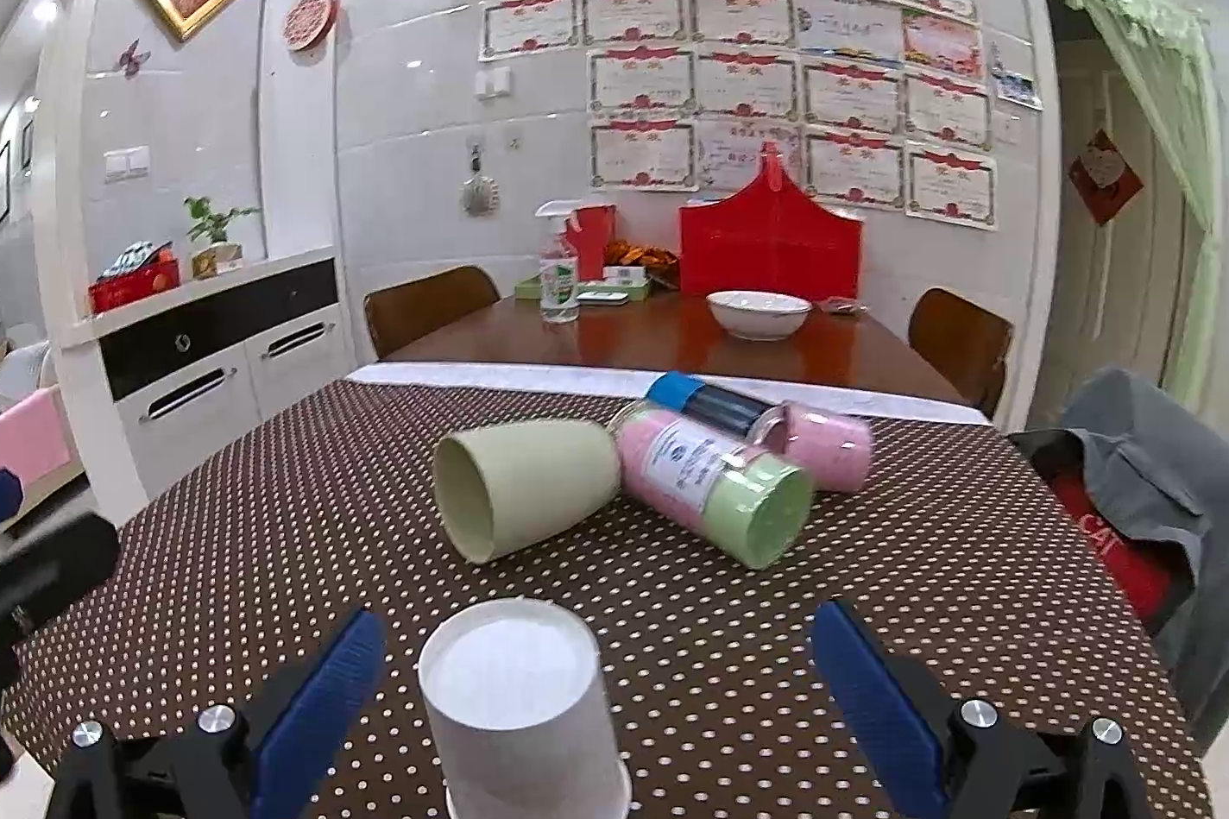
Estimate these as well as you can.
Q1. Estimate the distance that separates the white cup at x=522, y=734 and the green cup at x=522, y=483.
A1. roughly 18.0 cm

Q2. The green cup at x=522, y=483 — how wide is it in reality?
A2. roughly 7.2 cm

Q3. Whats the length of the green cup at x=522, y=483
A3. roughly 12.2 cm

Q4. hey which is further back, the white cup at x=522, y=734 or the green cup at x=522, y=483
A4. the green cup

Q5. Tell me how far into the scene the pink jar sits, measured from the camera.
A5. roughly 29.8 cm

